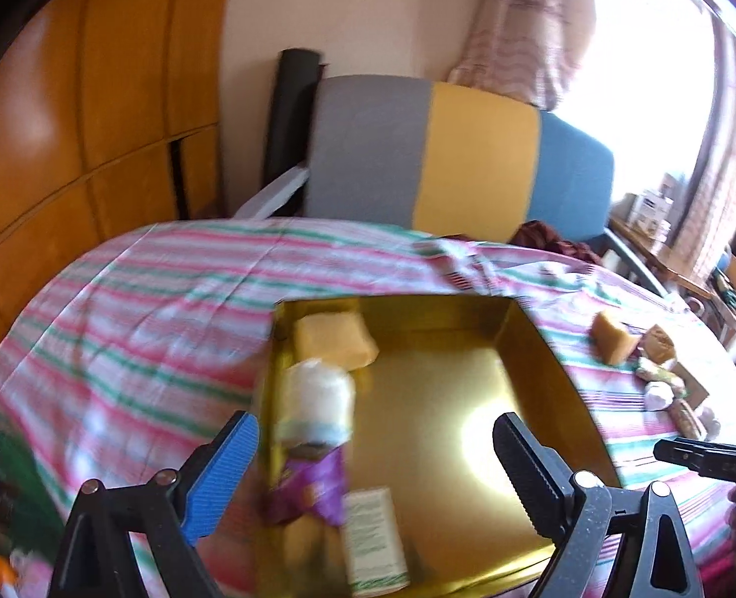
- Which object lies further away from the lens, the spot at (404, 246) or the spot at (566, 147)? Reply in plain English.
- Looks like the spot at (566, 147).
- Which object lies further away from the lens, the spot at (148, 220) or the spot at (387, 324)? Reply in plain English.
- Looks like the spot at (148, 220).
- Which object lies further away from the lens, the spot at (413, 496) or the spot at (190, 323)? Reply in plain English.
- Looks like the spot at (190, 323).
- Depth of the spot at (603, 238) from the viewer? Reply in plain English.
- The spot at (603, 238) sits about 90.1 cm away.
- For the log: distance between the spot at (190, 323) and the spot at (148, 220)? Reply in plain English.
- I'd say 75.2 cm.
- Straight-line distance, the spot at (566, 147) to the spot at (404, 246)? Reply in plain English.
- Around 83.1 cm.
